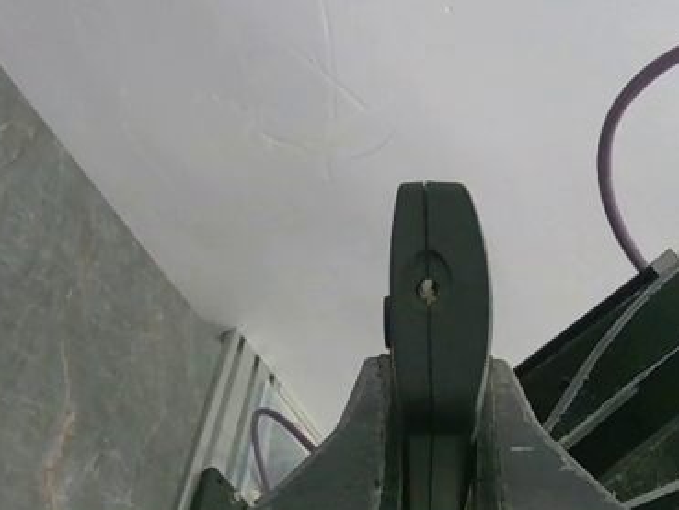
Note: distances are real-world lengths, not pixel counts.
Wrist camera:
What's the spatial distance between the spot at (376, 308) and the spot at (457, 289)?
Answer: 77.3 cm
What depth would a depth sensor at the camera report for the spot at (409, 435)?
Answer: 10.3 cm
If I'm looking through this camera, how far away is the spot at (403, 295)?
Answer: 10.9 cm
